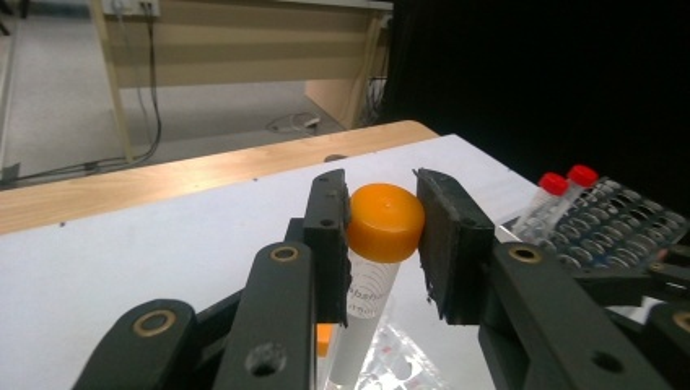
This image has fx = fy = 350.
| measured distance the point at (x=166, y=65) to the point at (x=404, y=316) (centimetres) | 143 |
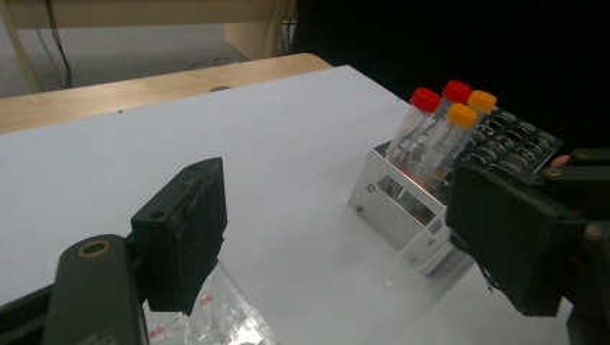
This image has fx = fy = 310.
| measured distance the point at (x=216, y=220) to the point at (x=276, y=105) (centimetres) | 37 |
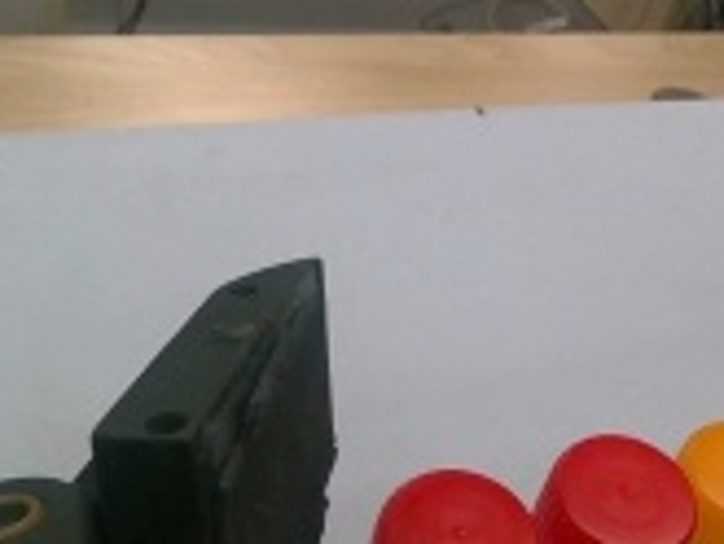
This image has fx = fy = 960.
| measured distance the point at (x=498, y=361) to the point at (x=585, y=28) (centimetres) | 197 |
